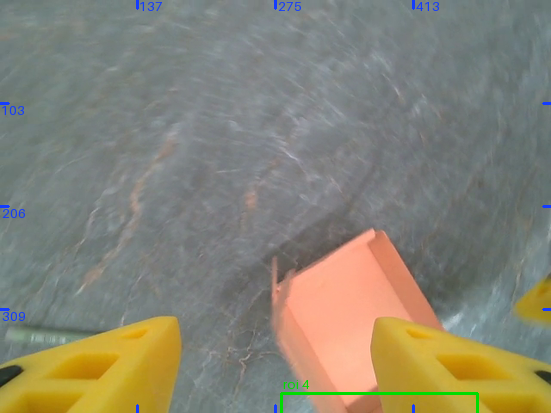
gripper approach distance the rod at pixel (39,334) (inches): 6.1
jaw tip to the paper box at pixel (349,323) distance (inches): 10.0
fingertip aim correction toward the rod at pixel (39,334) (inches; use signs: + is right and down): (-8.6, +6.6)
